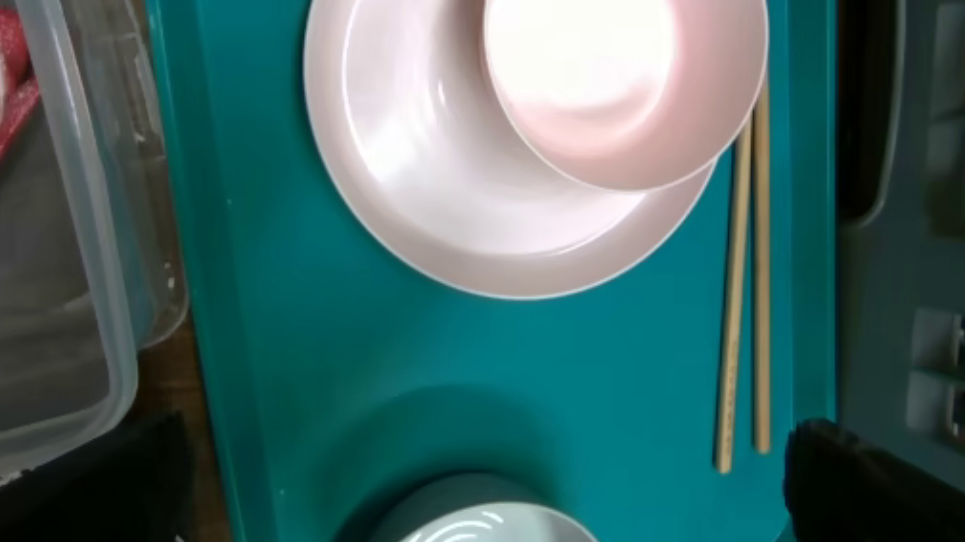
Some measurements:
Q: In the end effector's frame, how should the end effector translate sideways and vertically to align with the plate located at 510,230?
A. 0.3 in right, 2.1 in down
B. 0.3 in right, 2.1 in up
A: A
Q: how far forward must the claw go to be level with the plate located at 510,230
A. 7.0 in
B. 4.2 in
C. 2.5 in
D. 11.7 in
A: A
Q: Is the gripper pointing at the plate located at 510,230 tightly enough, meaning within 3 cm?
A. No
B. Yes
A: A
